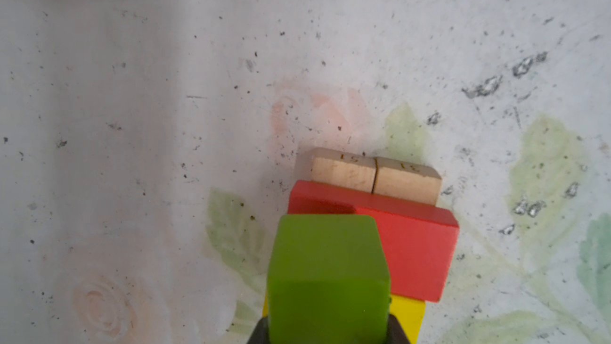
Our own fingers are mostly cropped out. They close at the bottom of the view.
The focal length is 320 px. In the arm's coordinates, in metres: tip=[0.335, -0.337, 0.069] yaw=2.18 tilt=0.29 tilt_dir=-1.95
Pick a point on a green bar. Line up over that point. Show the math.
Green bar: pixel (328, 290)
Where the gripper would land: (325, 339)
Offset right in the image ≈ 0.002 m
Offset up in the image ≈ 0.026 m
Image right, in the arm's axes = (cos(yaw), sin(yaw)) = (cos(2.18), sin(2.18)) = (-0.572, 0.820)
Image up, in the arm's axes = (-sin(yaw), cos(yaw)) = (-0.820, -0.572)
Move = offset right * image right + offset up * image up = 0.002 * (-0.572, 0.820) + 0.026 * (-0.820, -0.572) = (-0.022, -0.013) m
New position = tip + move = (0.335, -0.337) + (-0.022, -0.013) = (0.313, -0.350) m
Distance to move = sqrt((-0.022)^2 + (-0.013)^2) = 0.026 m
Lined up to begin with (within 0.02 m)? 0.026 >= 0.02, so no
